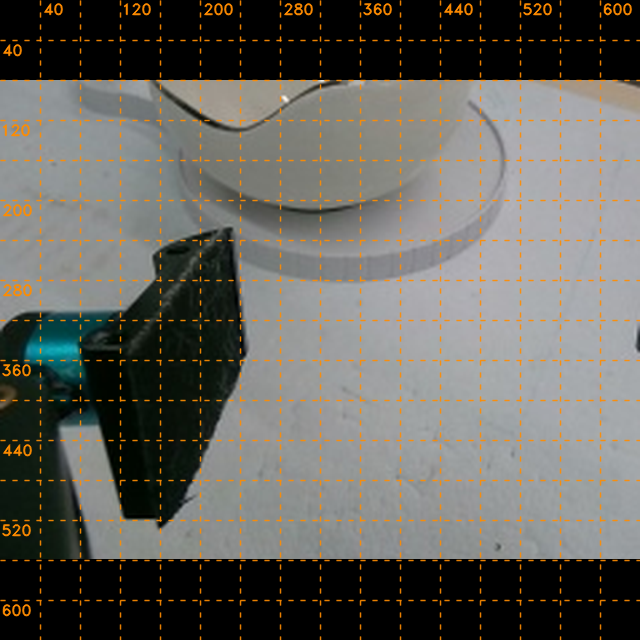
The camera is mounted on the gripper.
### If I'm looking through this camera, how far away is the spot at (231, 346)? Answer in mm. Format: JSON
{"answer_mm": 108}

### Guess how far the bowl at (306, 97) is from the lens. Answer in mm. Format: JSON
{"answer_mm": 190}

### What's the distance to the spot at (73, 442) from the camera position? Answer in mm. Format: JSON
{"answer_mm": 211}

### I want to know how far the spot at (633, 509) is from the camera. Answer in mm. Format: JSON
{"answer_mm": 185}

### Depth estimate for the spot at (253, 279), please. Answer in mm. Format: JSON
{"answer_mm": 258}

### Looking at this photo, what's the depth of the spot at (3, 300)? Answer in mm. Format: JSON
{"answer_mm": 254}

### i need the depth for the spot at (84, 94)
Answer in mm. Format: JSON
{"answer_mm": 342}

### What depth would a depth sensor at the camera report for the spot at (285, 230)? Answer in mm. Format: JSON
{"answer_mm": 257}

